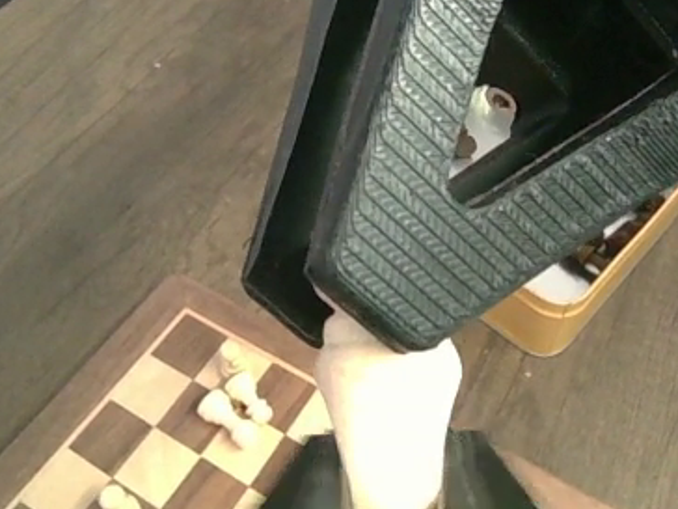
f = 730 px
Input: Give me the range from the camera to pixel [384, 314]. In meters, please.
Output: 0.072
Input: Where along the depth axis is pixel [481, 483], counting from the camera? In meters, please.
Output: 0.075
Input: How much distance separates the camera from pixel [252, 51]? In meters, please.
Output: 0.606
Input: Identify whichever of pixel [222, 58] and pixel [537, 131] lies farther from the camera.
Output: pixel [222, 58]
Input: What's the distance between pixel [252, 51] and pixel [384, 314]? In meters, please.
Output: 0.567
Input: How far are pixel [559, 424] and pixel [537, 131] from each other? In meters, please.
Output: 0.330
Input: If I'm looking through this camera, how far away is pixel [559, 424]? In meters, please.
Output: 0.409
